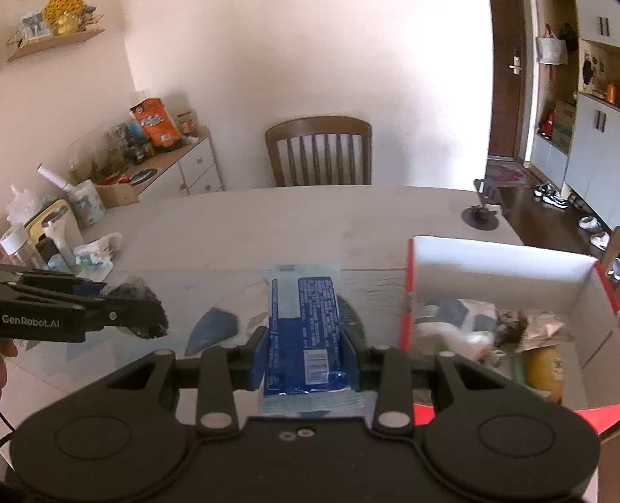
does the camera sit more than 20 centimeters from the red box at (503,266)
Write 1 for yes and 0 for no.
1
In terms of distance to the camera, which is greater: the blue packet at (303,327) or the wooden chair at (319,153)? Reply in plain English.
I'd go with the wooden chair.
From the camera's viewpoint, is the surface at (82,333) closer in than the surface at (330,142)? Write 1 for yes and 0 for no.
1
I want to know how far the surface at (418,290) is from the camera. Reply in plain English.
Maybe 38.6 centimeters.
